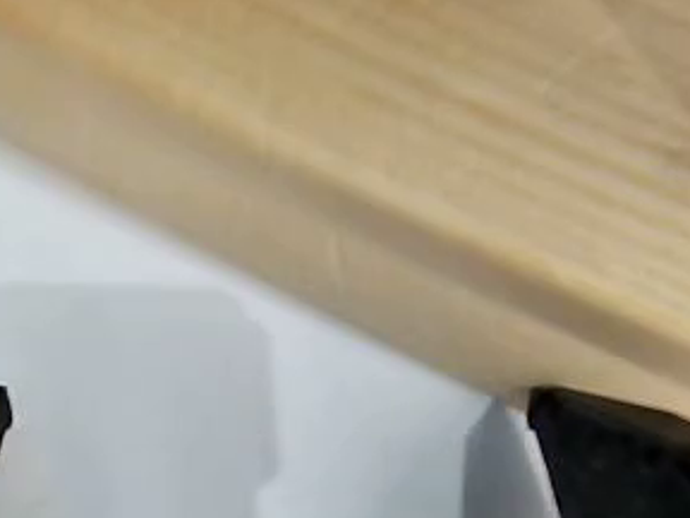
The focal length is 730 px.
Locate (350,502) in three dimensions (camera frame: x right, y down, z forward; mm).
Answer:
(1, 35, 103)

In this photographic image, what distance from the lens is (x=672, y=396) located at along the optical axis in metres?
0.098

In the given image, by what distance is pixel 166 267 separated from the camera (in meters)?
0.121

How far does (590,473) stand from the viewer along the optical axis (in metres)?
0.080

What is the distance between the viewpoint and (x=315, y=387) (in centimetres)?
11.2

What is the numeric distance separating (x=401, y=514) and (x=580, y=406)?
3.3cm

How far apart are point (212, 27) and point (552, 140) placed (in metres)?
0.052

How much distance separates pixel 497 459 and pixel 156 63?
0.250 feet

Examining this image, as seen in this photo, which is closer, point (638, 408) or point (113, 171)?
point (638, 408)

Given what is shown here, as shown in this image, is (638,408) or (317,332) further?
(317,332)

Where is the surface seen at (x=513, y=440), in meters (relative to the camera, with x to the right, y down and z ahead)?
(0.026, 0.028, 0.111)

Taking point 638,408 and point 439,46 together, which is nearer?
point 638,408

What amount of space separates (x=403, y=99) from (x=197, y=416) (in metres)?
0.056

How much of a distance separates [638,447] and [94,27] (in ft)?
0.300

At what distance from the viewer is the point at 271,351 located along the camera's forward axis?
115 mm

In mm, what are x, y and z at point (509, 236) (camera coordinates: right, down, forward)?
(21, -3, 96)

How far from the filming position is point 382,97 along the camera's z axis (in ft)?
0.361

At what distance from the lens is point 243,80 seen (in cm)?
10.6

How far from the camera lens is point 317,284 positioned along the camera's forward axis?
11.6cm

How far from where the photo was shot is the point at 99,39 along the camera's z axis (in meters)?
0.108

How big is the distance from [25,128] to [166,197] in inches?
1.12
